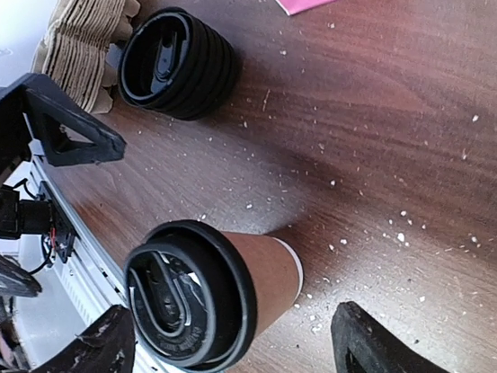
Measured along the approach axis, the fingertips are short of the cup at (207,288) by 3.2 centimetres.
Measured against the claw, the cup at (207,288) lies left.
